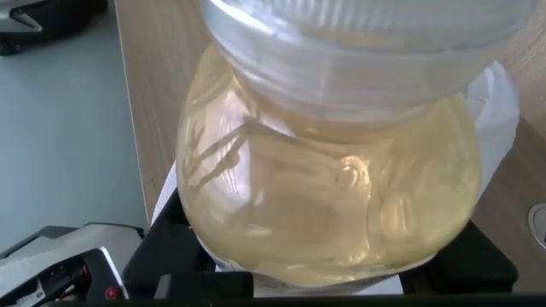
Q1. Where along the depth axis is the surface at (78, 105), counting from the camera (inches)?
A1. 51.4 in.

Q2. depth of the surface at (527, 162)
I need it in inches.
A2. 13.4 in.

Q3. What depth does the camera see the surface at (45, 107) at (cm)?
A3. 130.1 cm.

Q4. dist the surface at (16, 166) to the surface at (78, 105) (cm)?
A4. 35.8 cm.

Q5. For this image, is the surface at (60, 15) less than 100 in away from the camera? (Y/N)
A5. Y.

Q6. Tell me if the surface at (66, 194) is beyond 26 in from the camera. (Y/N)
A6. Y.

